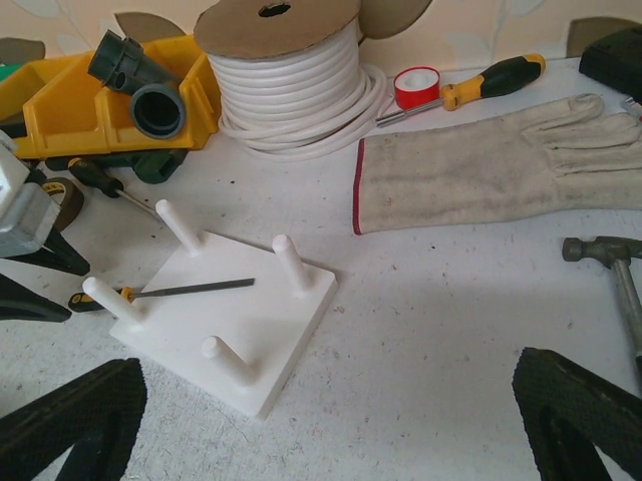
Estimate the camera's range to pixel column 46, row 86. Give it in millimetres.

527 mm

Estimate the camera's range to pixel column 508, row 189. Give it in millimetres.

310 mm

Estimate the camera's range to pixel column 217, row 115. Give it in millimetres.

501 mm

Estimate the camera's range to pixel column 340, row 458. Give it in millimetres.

238 mm

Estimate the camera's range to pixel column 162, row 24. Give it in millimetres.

528 mm

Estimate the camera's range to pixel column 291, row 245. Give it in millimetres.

265 mm

